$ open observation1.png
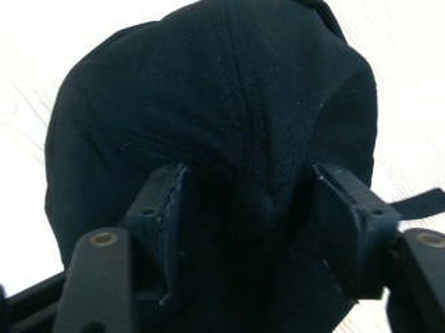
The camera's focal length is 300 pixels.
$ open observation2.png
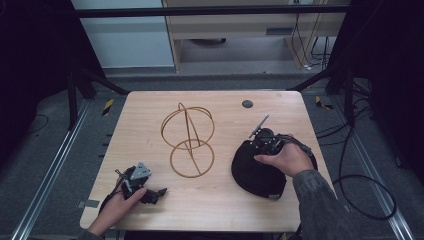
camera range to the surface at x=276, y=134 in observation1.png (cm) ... 8.6
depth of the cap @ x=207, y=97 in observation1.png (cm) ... 9.1
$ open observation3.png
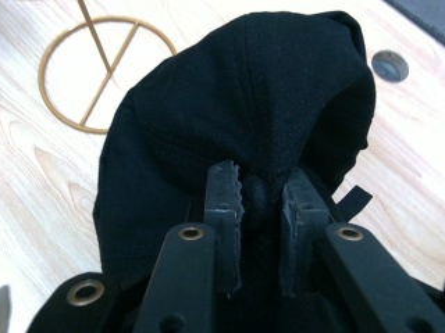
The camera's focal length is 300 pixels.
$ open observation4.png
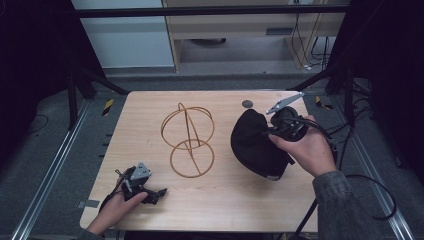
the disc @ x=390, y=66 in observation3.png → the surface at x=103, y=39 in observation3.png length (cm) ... 36.2
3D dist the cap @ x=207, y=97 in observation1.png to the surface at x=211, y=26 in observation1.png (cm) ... 2.2
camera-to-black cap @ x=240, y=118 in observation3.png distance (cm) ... 9.9
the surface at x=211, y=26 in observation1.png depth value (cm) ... 9.2
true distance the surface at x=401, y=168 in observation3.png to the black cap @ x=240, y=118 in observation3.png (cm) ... 31.2
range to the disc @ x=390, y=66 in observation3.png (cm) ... 38.6
